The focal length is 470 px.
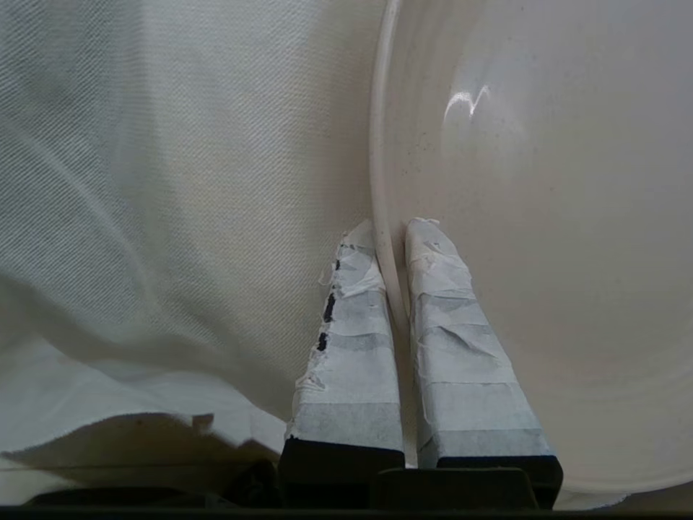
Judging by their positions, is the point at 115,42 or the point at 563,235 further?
the point at 563,235

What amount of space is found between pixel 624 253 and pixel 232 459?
0.58 m

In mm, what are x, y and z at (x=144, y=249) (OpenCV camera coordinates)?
(-52, -3, 123)

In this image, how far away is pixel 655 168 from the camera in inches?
6.37

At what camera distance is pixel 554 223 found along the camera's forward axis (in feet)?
0.52

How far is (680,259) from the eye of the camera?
0.17 meters

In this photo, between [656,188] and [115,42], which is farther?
[656,188]

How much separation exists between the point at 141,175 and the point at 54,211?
0.03 m

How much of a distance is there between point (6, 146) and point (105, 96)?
0.03m

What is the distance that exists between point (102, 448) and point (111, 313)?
0.55 meters

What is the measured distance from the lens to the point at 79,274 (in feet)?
0.42

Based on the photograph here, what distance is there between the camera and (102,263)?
125 millimetres

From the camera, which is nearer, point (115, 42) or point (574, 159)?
point (115, 42)

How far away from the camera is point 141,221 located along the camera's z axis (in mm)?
120

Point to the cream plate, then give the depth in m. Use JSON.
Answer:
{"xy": [600, 238], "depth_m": 0.162}

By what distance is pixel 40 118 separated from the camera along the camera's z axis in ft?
0.34

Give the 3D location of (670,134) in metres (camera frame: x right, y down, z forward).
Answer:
(0.112, -0.043, 0.159)

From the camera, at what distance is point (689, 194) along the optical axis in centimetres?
16.4
